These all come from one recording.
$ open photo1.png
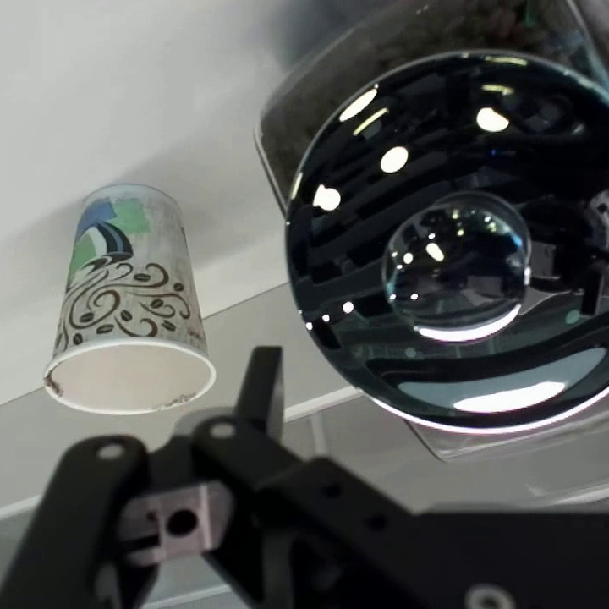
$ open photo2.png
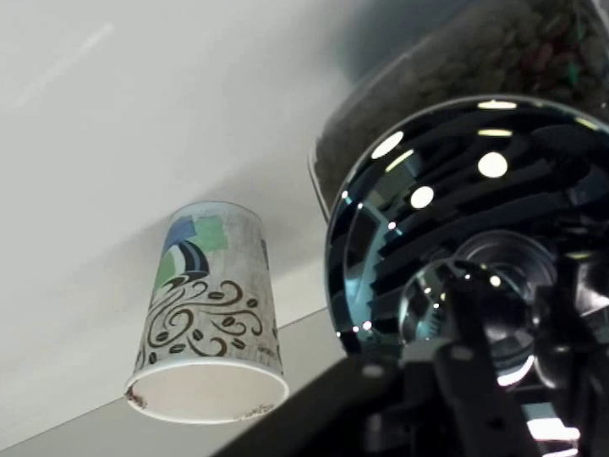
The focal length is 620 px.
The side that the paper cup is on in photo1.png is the left.
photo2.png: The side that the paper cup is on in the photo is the left.
